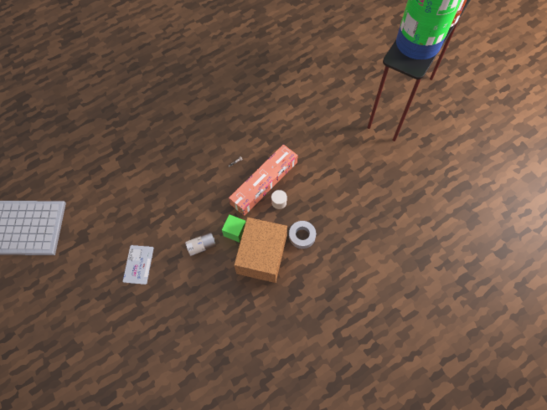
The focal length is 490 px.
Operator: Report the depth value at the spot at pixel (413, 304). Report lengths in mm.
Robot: About 1040 millimetres
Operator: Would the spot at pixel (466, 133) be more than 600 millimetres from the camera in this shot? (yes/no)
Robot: Yes
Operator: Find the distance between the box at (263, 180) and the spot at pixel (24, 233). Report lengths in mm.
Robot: About 560 millimetres
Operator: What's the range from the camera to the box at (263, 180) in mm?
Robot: About 1119 millimetres
